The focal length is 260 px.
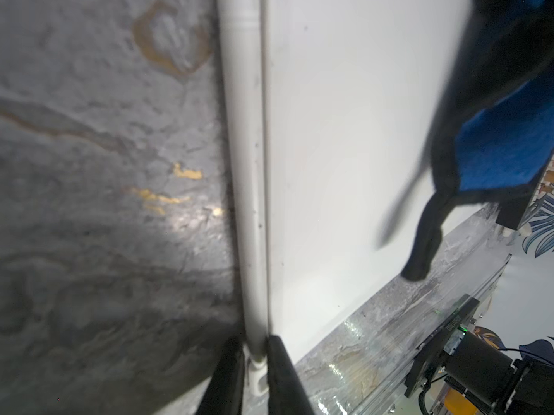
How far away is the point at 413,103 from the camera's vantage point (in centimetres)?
9.6

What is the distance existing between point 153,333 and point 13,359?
27 millimetres

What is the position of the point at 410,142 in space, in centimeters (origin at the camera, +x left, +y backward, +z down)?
(-5.1, -10.6, -2.4)

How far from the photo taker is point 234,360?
0.081 metres

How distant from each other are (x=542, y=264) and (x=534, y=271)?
21 mm

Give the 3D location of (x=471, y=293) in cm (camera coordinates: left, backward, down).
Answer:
(-29.4, -42.4, 12.3)

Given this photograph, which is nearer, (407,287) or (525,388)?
(407,287)

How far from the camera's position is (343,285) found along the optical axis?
0.124 m

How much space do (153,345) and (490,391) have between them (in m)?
0.474

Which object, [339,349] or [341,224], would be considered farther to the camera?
[339,349]

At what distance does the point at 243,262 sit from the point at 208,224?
18 millimetres

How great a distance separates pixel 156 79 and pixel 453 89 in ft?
0.384

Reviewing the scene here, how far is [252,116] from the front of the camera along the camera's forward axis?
58 mm

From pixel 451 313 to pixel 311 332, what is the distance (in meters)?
0.339

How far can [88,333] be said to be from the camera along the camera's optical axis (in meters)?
0.055

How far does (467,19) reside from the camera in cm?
9.6

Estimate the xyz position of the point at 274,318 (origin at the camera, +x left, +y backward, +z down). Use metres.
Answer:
(0.001, -0.098, 0.039)

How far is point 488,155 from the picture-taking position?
11.2 cm

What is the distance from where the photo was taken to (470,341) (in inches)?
15.58

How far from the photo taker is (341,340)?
0.513ft

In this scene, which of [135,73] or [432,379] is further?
[432,379]

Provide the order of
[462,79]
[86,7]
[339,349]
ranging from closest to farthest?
[86,7], [462,79], [339,349]

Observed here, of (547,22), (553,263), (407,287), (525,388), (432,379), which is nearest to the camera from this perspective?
(547,22)
